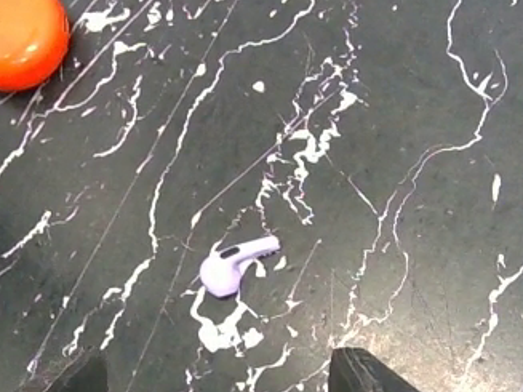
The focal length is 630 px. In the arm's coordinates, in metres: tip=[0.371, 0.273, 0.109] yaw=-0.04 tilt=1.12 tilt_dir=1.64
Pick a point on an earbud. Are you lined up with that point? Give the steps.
Earbud: pixel (223, 269)
Going straight down, the gripper lands at: (275, 386)
Error right in the picture: about -0.018 m
Error up in the picture: about 0.043 m
Picture right, in the arm's axes = (cos(yaw), sin(yaw)) = (cos(-0.04), sin(-0.04)) = (0.999, -0.040)
Picture up, in the arm's axes = (-sin(yaw), cos(yaw)) = (0.040, 0.999)
Move = error right * picture right + error up * picture up = -0.018 * (0.999, -0.040) + 0.043 * (0.040, 0.999) = (-0.016, 0.044) m
Target = tip + move = (0.371, 0.273) + (-0.016, 0.044) = (0.355, 0.317) m
Distance to move = sqrt((-0.016)^2 + 0.044^2) = 0.047 m
Lined up (within 0.02 m)? 0.047 >= 0.02, so no
